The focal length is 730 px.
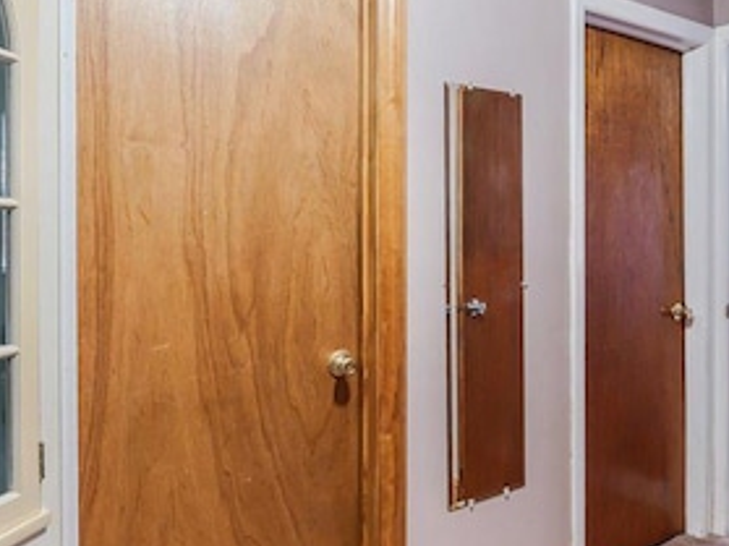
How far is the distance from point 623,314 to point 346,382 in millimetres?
1267

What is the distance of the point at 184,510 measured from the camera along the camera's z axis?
1805 mm

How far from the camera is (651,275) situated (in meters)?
2.79

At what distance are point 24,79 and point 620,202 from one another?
6.69ft

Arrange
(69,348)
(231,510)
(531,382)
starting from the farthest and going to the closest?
(531,382) → (231,510) → (69,348)

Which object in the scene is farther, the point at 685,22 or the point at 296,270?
the point at 685,22

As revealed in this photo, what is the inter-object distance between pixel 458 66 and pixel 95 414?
131 centimetres

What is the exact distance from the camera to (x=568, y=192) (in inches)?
92.6

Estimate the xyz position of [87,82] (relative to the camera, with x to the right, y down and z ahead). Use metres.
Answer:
(-0.58, -0.41, 1.64)

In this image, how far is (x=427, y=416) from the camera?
208 centimetres

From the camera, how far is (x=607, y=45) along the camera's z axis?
2573 mm

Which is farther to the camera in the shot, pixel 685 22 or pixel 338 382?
pixel 685 22

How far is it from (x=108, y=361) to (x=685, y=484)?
7.85 ft

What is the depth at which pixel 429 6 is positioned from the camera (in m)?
2.02

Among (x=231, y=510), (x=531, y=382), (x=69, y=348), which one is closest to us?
(x=69, y=348)

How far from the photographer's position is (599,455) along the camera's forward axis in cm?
267

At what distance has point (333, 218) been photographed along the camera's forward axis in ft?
6.47

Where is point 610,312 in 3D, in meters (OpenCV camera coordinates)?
(0.95, 0.15, 2.68)

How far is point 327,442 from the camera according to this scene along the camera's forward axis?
2.00 m

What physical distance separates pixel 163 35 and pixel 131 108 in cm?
19

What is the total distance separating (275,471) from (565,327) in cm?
105

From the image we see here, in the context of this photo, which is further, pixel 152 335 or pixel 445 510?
pixel 445 510

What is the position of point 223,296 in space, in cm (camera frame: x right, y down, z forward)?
(-33, 5, 183)
